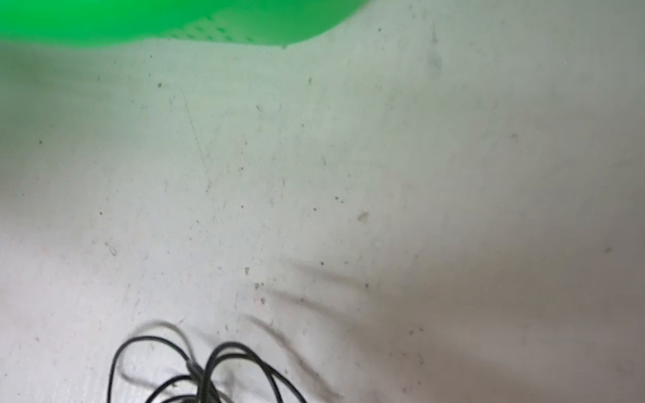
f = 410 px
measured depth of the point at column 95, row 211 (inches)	6.3
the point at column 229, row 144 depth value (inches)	5.9
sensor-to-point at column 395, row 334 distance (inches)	5.2
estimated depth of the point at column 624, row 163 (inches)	5.0
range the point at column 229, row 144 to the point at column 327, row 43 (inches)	1.9
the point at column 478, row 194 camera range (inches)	5.2
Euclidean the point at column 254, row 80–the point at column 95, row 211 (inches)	3.4
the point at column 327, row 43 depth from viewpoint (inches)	5.7
